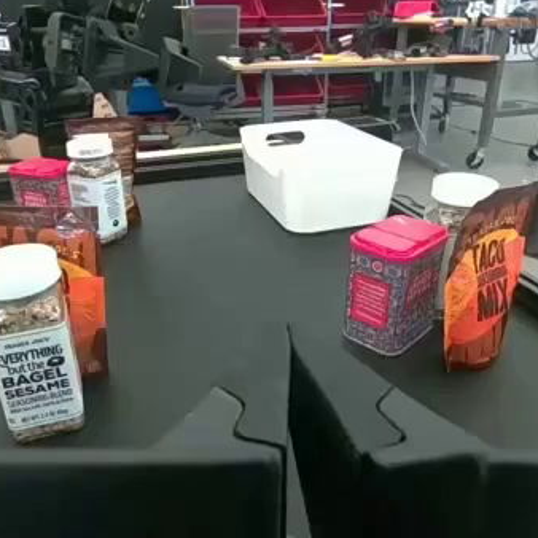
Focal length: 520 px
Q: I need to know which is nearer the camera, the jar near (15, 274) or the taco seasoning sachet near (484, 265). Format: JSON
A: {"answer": "jar"}
